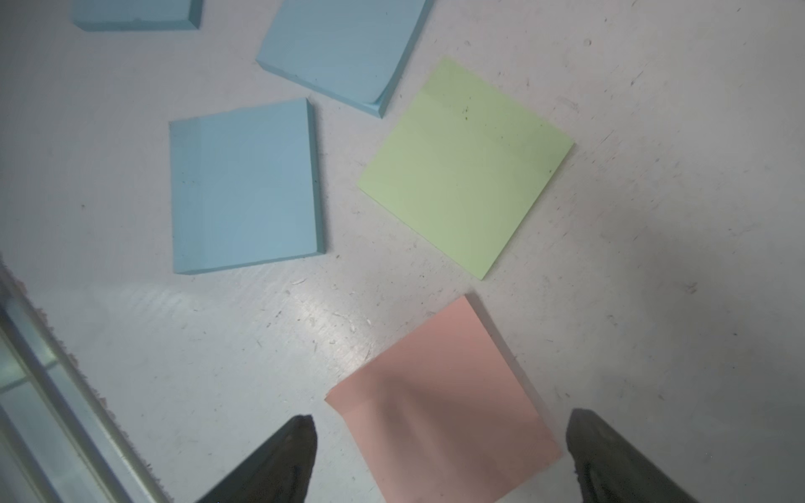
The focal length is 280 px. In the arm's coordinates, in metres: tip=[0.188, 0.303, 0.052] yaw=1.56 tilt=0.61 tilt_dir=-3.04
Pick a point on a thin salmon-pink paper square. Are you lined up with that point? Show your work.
Thin salmon-pink paper square: at (435, 370)
Going straight down, the gripper lands at: (431, 390)
Gap right in the image ≈ 0.002 m
Gap up in the image ≈ 0.009 m
Image right, in the arm's axes = (cos(yaw), sin(yaw)) = (cos(1.56), sin(1.56)) = (0.011, 1.000)
Image up, in the arm's axes = (-sin(yaw), cos(yaw)) = (-1.000, 0.011)
Move = gap right * image right + gap up * image up = 0.002 * (0.011, 1.000) + 0.009 * (-1.000, 0.011) = (-0.009, 0.002) m
Goal = tip + move = (0.188, 0.303) + (-0.009, 0.002) = (0.179, 0.305) m
Length of the move = sqrt((-0.009)^2 + 0.002^2) = 0.009 m
Lined up (within 0.02 m)? 0.009 < 0.02, so yes
